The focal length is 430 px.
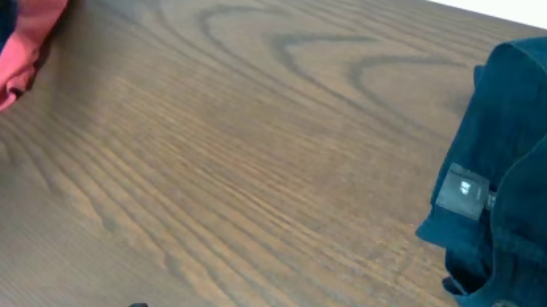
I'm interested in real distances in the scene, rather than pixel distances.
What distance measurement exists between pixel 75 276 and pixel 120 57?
0.258m

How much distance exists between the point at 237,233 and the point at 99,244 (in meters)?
0.136

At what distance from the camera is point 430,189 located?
1.094 feet

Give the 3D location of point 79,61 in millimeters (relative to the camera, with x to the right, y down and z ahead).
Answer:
(-231, -110, 546)

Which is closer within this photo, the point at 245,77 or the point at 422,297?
the point at 422,297

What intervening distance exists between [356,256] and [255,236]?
8.8 centimetres

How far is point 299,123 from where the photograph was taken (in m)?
0.404

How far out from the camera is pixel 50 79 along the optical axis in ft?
1.786

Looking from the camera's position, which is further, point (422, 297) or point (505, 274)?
point (422, 297)

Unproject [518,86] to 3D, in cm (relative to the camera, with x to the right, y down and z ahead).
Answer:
(17.5, -4.8, 29.2)

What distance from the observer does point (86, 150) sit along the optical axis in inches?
18.46

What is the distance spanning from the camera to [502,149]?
0.940 ft

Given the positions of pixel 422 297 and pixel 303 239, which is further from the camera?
pixel 303 239

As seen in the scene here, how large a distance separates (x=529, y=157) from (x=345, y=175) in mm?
147

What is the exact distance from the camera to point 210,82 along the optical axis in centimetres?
46.4

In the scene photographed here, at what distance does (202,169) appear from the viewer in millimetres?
412

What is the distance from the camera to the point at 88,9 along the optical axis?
59.3 centimetres
